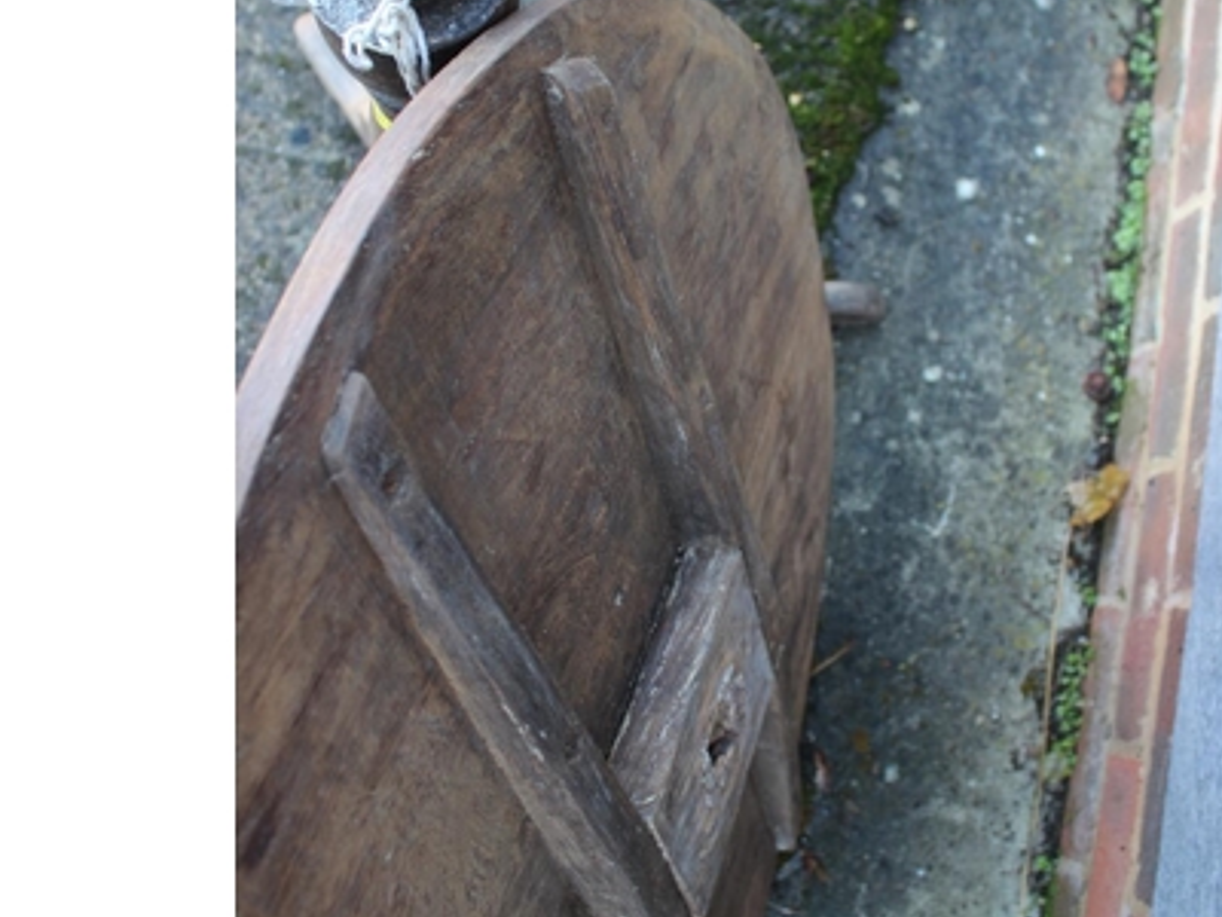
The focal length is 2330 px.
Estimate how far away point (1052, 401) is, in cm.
169.4
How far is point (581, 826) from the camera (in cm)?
103.0
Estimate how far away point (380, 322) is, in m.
0.926
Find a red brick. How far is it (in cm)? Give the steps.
Position in the image: (1159, 759)
Edges: (1141, 903), (1177, 609)
Span in pixels = sqrt((1177 - 1141)**2 + (903 - 609)**2) = 296 px
Actual span ~ 18.0 cm
Depth = focal length * actual span / span in pixels = 2330 * 18.0 / 296 = 141.7 cm
